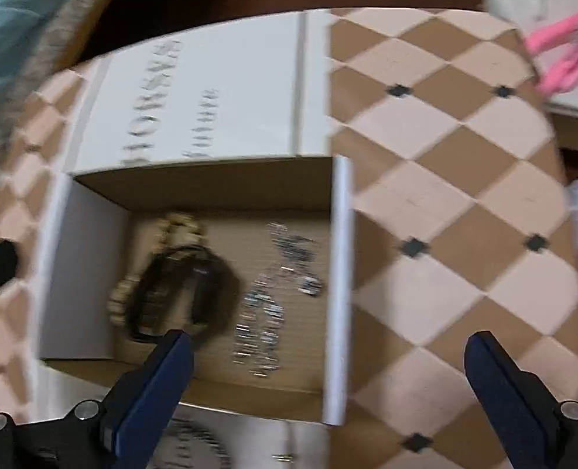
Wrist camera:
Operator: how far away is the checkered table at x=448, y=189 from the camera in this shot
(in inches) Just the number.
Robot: 8.5
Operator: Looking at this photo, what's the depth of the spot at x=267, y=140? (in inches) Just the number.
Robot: 10.0
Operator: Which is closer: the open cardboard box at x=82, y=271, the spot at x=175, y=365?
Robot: spot at x=175, y=365
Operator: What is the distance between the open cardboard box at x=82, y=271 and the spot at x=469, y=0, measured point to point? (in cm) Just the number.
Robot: 113.1
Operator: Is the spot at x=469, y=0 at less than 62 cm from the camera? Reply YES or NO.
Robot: NO
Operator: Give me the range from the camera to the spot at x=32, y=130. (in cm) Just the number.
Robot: 34.0
